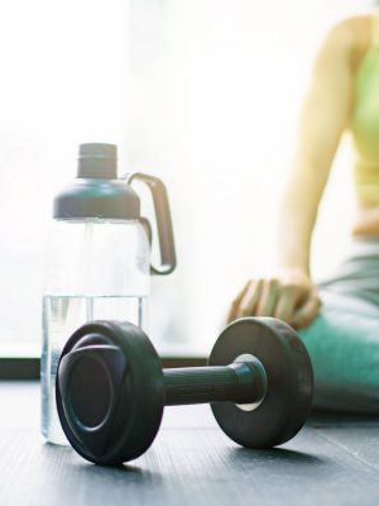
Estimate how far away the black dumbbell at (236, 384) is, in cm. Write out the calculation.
Opposite edges: (55, 393), (312, 388)
Actual span ≈ 30.0 cm
Span in pixels = √((312 - 55)² + (393 - 388)²) = 257 px
Focal length ≈ 820 px
Depth = focal length · actual span / span in pixels = 820 · 30.0 / 257 = 95.7 cm
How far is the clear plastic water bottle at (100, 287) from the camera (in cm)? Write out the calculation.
Opposite edges: (80, 145), (67, 445)
Actual span ≈ 40.0 cm
Span in pixels = √((80 - 67)² + (445 - 145)²) = 300 px
Depth = focal length · actual span / span in pixels = 820 · 40.0 / 300 = 109.3 cm
